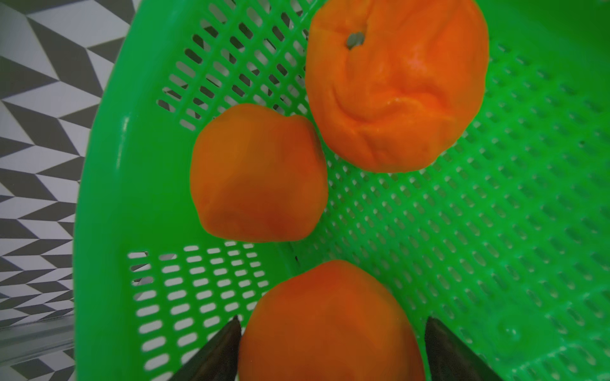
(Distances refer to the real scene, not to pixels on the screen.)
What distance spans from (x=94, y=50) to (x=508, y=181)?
1.002 ft

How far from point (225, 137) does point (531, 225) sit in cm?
14.6

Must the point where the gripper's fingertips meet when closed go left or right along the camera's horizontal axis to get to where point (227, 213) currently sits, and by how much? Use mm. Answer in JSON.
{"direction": "left", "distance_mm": 47}

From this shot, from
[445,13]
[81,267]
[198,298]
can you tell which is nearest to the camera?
[445,13]

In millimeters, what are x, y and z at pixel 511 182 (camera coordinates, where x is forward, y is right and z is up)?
(101, 90, 10)

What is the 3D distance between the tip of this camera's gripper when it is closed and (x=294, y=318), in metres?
0.023

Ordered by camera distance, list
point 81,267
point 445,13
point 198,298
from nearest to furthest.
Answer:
point 445,13 → point 81,267 → point 198,298

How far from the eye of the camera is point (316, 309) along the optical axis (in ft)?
0.261

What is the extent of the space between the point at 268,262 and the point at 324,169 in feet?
0.245

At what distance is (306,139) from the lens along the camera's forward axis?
0.388 ft

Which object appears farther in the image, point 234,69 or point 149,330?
point 234,69

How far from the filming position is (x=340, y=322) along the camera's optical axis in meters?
0.076

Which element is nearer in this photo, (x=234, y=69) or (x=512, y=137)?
(x=512, y=137)

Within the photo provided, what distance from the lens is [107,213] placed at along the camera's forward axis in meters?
0.109

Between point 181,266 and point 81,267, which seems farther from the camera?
point 181,266

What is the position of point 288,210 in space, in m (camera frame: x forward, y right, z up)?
(0.111, -0.018, -0.003)

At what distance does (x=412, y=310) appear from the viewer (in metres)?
0.117

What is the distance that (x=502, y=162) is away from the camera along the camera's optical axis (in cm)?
10.4

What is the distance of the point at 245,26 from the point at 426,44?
11.3cm

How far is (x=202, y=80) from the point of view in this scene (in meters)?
0.130

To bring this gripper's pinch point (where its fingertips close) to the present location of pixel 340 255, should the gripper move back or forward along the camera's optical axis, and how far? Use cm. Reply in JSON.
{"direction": "forward", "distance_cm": 4.3}

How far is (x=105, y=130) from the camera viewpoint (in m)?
0.113

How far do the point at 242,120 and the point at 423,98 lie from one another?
0.259 feet

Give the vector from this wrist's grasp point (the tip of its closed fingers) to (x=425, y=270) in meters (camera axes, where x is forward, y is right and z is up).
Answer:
(0.020, 0.055, 0.017)

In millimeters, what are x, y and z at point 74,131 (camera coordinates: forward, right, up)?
(190, -220, 60)

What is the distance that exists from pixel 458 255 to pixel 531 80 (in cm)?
8.5

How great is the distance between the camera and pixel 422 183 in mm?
119
